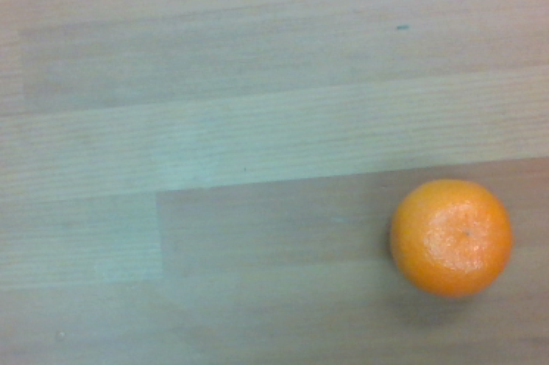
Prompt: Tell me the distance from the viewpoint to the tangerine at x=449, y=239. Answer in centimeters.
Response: About 37.5 centimeters.

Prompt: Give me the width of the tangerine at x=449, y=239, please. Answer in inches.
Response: 2.0 inches

